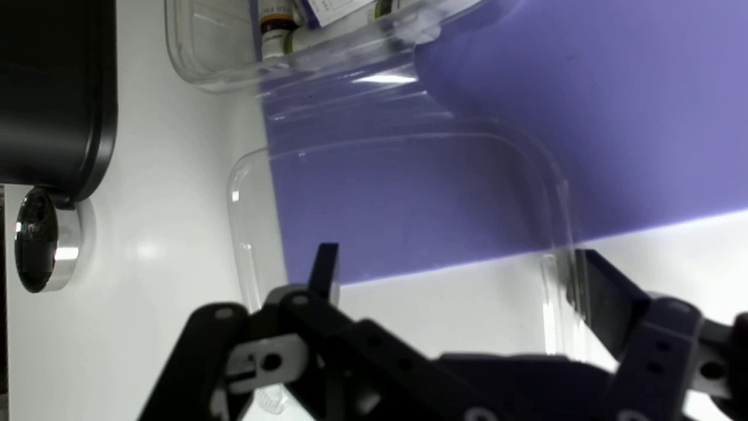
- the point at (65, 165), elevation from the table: 2.7cm
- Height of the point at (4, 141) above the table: 6.8cm
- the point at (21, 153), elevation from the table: 5.6cm
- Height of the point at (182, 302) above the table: 0.0cm
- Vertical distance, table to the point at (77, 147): 2.3cm
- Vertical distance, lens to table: 18.5cm
